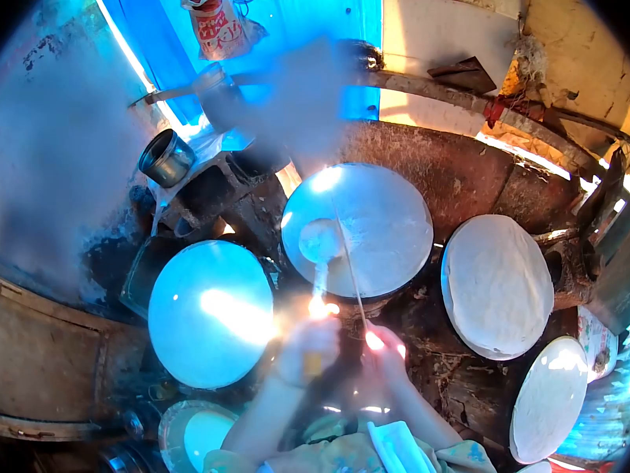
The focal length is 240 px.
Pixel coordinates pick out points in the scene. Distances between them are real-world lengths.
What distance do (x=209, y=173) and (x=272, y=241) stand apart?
0.366 meters

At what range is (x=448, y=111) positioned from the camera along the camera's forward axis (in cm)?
53.5

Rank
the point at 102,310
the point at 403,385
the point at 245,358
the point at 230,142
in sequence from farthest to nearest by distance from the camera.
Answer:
the point at 102,310
the point at 230,142
the point at 245,358
the point at 403,385

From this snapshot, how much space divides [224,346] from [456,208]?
945 mm

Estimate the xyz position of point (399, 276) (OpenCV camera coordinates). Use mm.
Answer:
(184, 87, 504)

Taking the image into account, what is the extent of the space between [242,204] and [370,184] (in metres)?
0.382

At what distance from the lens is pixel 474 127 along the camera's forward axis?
1.785 ft

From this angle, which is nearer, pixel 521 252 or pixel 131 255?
pixel 521 252

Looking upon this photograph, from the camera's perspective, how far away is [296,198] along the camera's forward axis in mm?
623

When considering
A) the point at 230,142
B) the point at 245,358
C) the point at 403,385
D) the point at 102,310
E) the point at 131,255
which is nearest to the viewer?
the point at 403,385

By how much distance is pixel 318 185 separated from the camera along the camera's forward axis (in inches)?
24.51

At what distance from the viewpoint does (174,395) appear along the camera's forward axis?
0.988 m

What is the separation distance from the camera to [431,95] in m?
0.479

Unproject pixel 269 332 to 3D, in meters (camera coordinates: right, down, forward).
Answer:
(-0.097, 0.204, 0.483)

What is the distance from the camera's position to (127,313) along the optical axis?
0.805 m

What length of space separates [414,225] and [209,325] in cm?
53.1

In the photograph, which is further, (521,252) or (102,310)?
(102,310)

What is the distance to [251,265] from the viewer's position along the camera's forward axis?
1.776ft

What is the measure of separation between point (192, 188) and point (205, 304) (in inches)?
13.85

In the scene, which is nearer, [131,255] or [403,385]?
[403,385]

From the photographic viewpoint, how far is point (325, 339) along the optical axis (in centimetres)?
31.1

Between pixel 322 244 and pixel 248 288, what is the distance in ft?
0.622

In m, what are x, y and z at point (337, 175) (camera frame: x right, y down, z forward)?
(0.059, -0.161, 0.628)
